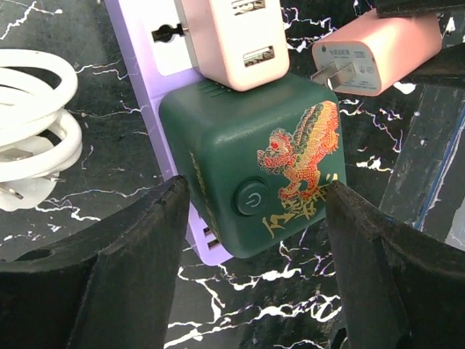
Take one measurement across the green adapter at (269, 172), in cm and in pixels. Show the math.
True size ~ 5.7 cm
Edges: (242, 91), (290, 235)
Size in pixels = sqrt((290 - 242)**2 + (235 - 91)**2) = 152 px
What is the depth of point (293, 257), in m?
0.288
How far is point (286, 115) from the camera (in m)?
0.128
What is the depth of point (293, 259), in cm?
28.8
